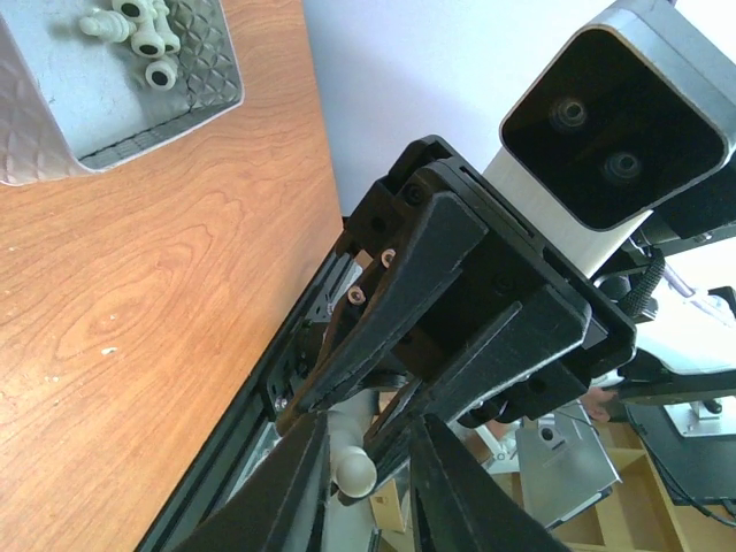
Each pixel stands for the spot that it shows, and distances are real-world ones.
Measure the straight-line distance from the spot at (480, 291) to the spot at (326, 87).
Approximately 61.0 centimeters
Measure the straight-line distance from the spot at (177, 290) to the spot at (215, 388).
Approximately 9.1 centimeters
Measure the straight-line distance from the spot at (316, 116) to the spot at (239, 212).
Approximately 26.7 centimeters
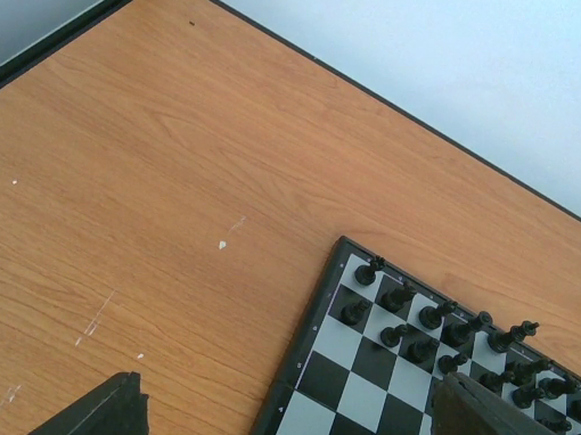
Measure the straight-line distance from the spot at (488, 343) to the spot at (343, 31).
Approximately 38.4 centimeters
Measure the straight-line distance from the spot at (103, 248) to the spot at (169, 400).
Approximately 11.9 centimeters
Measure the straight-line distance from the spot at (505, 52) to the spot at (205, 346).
Approximately 43.6 centimeters
